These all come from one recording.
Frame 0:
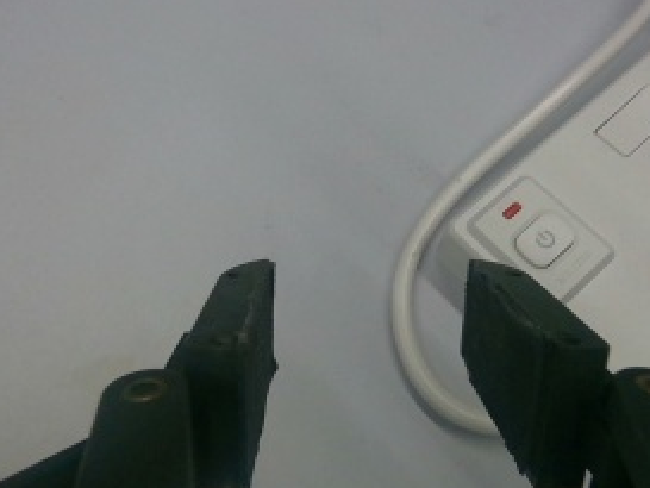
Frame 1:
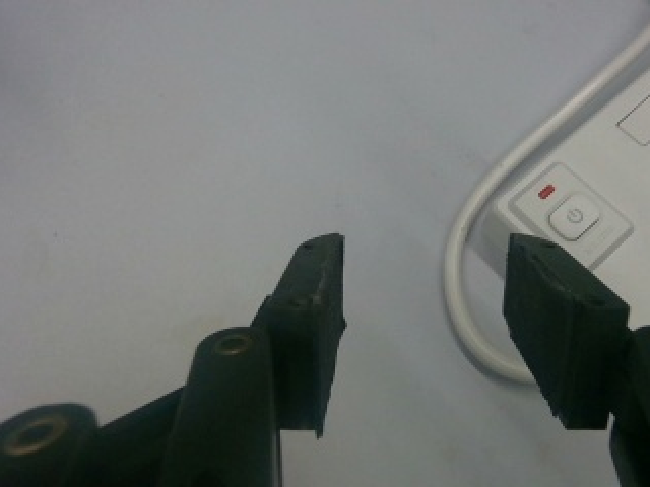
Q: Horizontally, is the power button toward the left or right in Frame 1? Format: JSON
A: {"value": "right"}
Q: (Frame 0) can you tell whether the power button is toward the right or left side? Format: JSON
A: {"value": "right"}
